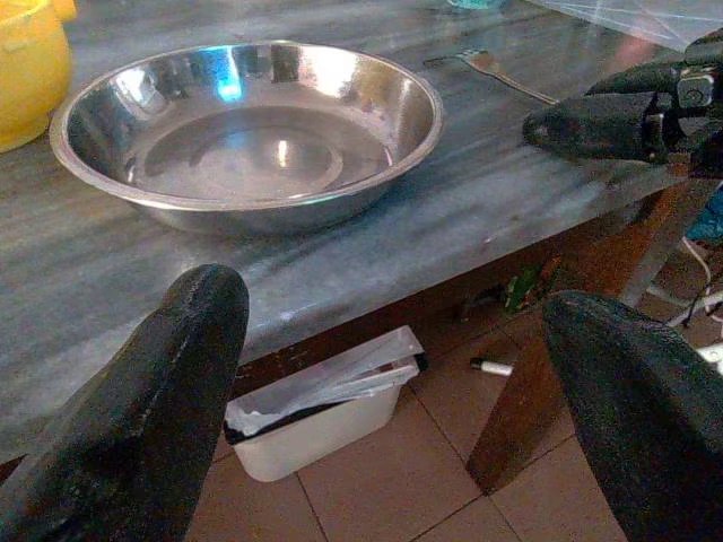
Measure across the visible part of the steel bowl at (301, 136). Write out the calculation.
Physical span ≈ 15.2 cm
Opposite edges: (52, 142), (439, 134)
Span in pixels = √((439 − 52)² + (142 − 134)²) = 387 px
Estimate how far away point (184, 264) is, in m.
0.17
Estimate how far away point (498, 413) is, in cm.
64.3
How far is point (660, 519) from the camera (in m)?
0.07
